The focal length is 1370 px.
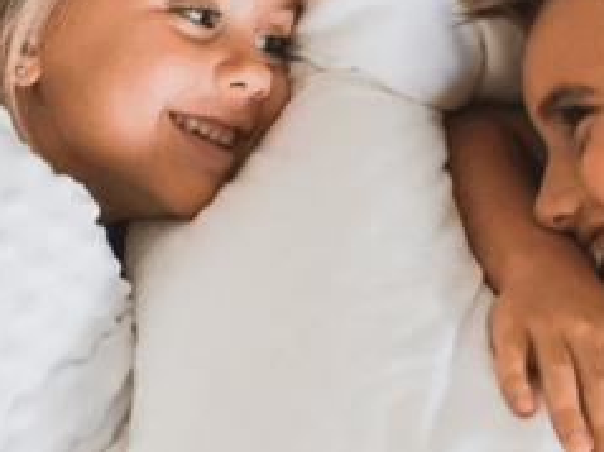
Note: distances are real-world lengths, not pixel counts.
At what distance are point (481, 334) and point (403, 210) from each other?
4.1 inches

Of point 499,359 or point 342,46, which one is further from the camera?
point 342,46

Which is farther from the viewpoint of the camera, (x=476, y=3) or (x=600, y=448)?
(x=476, y=3)

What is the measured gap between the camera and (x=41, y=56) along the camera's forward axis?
107cm

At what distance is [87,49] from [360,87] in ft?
0.69

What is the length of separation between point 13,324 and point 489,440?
30cm

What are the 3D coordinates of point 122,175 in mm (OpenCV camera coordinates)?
(-135, -39, 1044)

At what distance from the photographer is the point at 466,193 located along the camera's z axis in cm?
97

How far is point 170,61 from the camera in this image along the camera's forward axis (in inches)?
40.2

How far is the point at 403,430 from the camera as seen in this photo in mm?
789

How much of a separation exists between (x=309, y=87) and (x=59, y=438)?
32 centimetres

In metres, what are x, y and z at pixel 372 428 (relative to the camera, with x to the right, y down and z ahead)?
(0.04, 0.12, 0.79)

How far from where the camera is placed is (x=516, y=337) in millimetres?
836

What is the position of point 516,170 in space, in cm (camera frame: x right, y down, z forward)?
(16, -4, 101)

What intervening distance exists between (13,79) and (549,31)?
16.1 inches

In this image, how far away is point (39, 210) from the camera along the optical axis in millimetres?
881

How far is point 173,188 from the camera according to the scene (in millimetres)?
1015

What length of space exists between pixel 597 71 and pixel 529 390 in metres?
0.26

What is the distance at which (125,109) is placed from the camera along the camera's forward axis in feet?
3.37

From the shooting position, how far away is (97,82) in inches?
40.8
